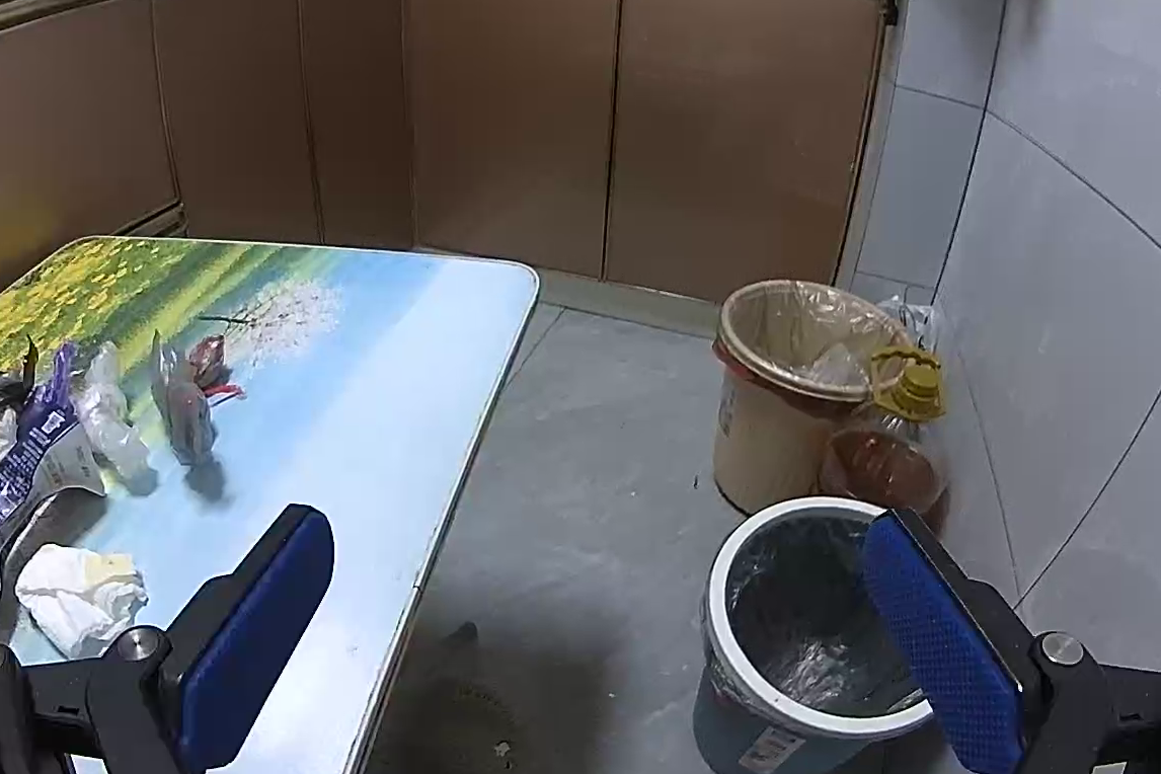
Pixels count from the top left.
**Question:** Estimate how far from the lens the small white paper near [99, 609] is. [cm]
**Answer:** Along the camera's viewing axis, the small white paper near [99, 609] is 19.9 cm out.

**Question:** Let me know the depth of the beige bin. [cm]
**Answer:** The beige bin has a depth from the camera of 89.9 cm.

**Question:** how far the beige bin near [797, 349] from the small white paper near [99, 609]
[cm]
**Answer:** distance from the beige bin near [797, 349] to the small white paper near [99, 609] is roughly 88.1 cm

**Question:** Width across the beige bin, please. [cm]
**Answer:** The estimated width of the beige bin is 17.7 cm.

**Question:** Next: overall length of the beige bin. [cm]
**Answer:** Along its longest axis, the beige bin measures 33.8 cm.

